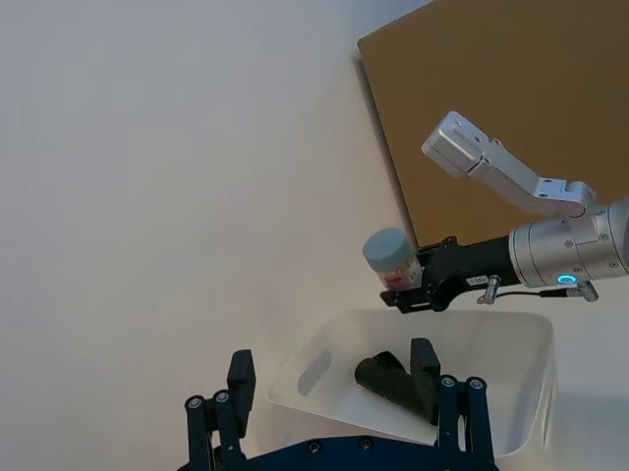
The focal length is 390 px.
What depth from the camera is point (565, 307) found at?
624mm

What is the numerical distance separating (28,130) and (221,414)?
35.1 centimetres

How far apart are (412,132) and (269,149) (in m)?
0.37

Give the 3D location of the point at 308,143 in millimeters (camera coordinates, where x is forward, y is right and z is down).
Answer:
(671, -14, -149)

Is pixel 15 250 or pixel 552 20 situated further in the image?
pixel 552 20

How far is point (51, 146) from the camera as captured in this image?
14.51 inches

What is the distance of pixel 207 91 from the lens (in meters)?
0.52

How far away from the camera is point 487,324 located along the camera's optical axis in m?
0.48

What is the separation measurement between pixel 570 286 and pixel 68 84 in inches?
19.93

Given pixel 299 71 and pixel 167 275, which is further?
pixel 299 71

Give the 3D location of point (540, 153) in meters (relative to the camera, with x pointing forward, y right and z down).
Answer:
(0.720, 0.419, -0.143)

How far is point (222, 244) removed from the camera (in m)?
0.51

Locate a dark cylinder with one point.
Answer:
(388,378)

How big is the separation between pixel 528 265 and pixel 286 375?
13.10 inches

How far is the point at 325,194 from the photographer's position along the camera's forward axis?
692mm

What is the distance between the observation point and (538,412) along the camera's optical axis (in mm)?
325

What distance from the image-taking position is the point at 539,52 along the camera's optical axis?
668 millimetres
